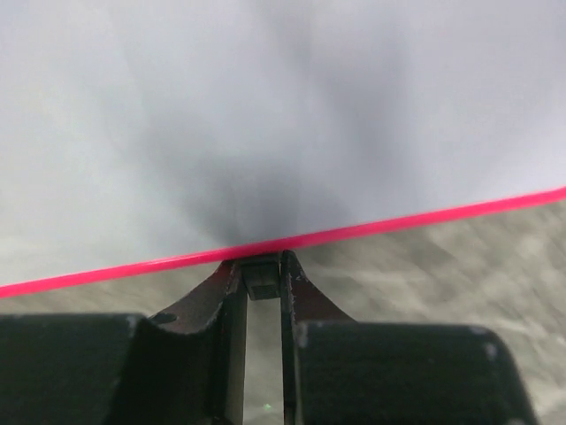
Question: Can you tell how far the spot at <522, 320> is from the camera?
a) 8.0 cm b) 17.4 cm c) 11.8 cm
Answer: b)

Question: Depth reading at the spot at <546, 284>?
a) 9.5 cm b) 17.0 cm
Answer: b)

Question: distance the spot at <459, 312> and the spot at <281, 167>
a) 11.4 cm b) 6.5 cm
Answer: a)

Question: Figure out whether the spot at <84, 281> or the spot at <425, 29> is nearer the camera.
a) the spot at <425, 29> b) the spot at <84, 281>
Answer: a)

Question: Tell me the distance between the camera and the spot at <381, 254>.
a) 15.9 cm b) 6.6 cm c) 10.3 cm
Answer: a)

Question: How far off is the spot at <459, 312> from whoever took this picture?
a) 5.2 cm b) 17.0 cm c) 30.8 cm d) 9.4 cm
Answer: b)

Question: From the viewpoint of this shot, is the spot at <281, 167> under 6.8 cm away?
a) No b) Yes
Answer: a)

